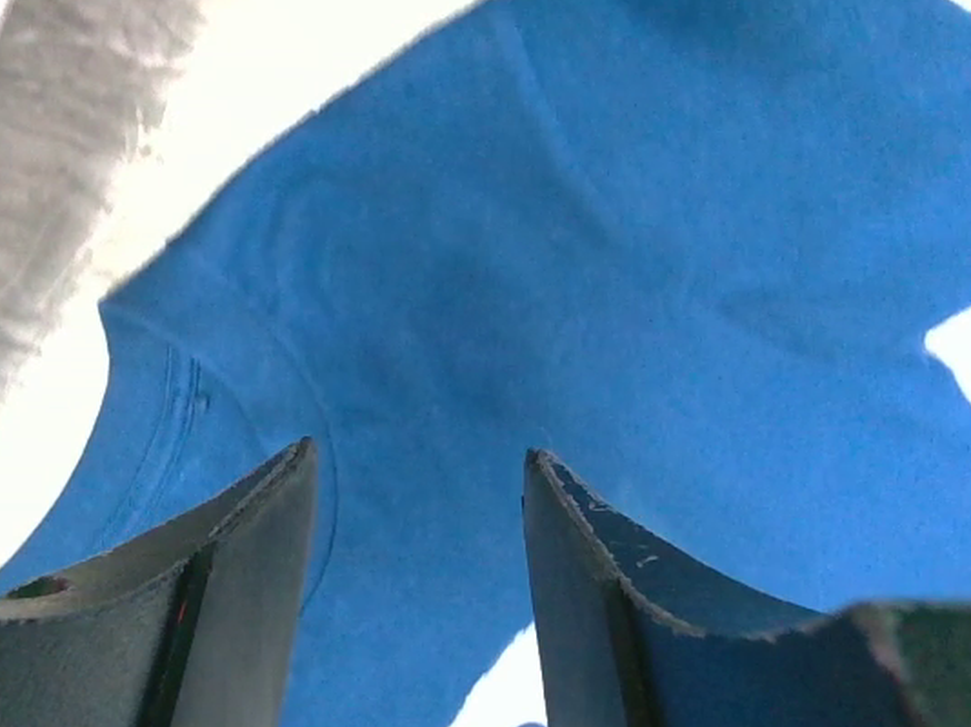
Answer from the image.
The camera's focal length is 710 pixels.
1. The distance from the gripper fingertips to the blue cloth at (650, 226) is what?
137 millimetres
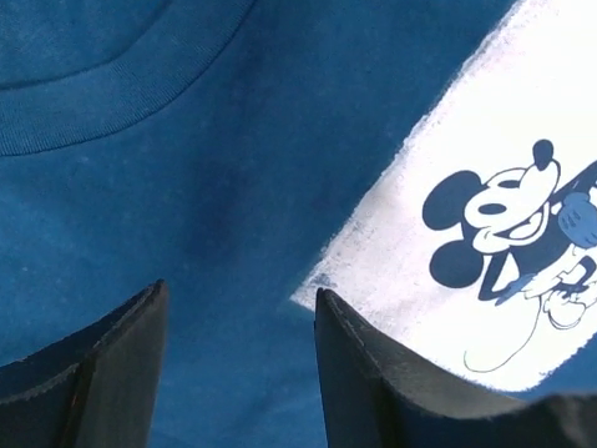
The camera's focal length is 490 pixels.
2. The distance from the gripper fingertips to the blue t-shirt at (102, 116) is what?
77 millimetres
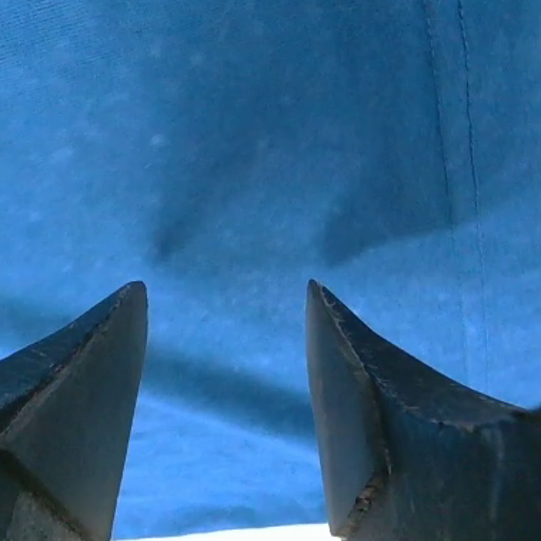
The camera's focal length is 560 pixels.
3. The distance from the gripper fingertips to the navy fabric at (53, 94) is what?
65 millimetres
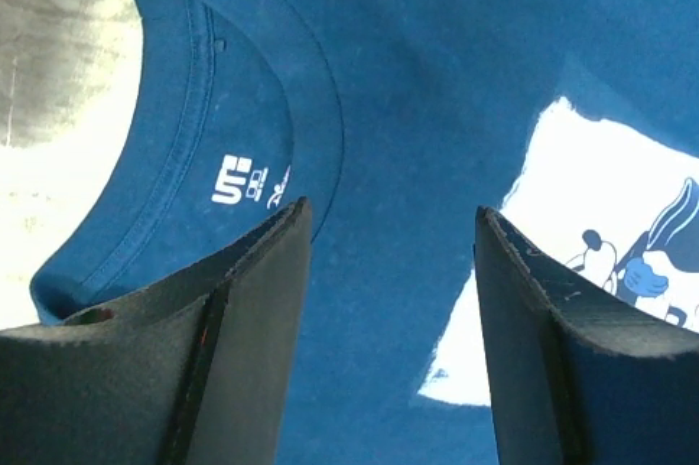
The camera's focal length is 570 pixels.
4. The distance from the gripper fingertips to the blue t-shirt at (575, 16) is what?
156 millimetres
